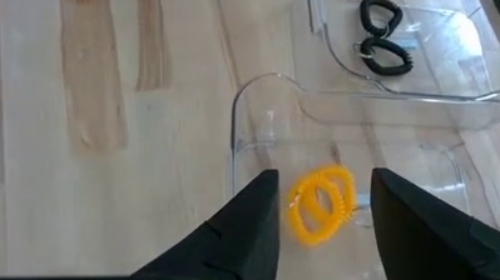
Would someone who claims the black spring keychain at (376, 41) lies left of the image centre be mistaken? yes
Counting everything to the gripper's right as seen by the camera, is the black spring keychain at (376, 41) one of the things counted? yes
